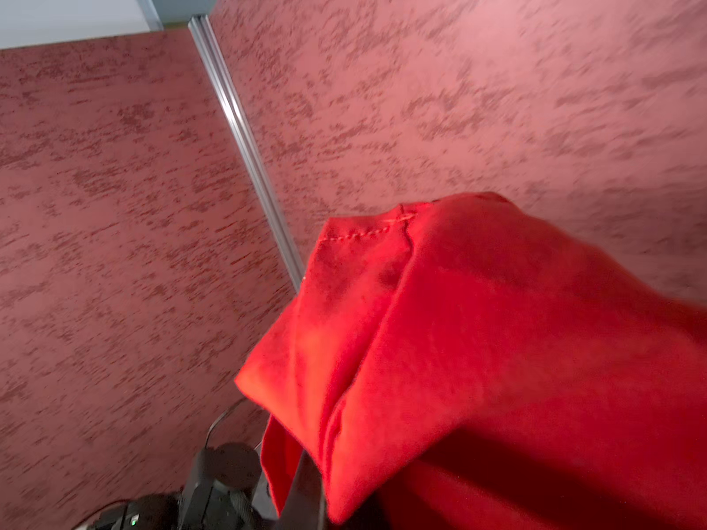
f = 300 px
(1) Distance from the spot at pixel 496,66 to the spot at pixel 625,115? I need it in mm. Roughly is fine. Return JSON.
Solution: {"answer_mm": 125}
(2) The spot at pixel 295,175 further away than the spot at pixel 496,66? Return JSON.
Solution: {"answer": true}
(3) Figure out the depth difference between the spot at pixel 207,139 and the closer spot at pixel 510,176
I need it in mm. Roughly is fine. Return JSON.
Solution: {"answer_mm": 308}
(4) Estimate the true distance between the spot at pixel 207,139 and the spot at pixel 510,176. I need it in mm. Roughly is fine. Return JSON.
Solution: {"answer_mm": 649}
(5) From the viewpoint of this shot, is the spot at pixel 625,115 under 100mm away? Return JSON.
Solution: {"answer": false}
